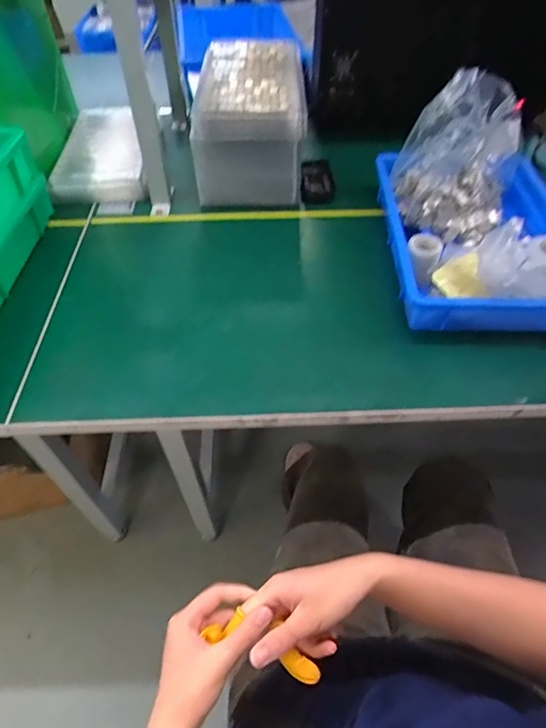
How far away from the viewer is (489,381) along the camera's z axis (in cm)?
60.7

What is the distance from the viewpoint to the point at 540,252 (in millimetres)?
571

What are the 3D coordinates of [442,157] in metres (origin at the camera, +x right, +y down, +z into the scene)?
(0.229, -0.279, 0.610)

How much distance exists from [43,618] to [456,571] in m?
1.012

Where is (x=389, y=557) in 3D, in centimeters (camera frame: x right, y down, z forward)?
(10.6, 17.6, 41.0)

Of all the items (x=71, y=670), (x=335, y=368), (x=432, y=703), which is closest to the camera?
(x=432, y=703)

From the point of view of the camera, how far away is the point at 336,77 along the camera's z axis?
89.4cm

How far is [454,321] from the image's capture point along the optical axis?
1.794 feet

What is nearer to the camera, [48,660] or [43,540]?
[48,660]

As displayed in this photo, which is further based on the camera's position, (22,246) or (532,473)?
(532,473)

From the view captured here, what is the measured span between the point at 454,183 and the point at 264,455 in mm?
785

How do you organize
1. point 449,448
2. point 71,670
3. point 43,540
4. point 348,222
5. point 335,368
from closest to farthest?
point 335,368
point 348,222
point 71,670
point 43,540
point 449,448

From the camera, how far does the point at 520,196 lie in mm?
697

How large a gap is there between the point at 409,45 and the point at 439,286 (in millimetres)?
515

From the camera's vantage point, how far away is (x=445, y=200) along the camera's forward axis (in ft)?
2.209

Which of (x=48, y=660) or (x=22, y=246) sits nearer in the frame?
(x=22, y=246)

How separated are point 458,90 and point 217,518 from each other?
1.008 m

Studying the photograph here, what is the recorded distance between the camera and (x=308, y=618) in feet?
1.266

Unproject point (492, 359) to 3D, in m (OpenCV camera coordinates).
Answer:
(0.282, -0.006, 0.581)

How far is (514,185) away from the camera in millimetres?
704

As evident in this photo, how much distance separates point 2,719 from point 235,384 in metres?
0.900

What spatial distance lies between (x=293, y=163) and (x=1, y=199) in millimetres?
424

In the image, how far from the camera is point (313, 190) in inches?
31.87
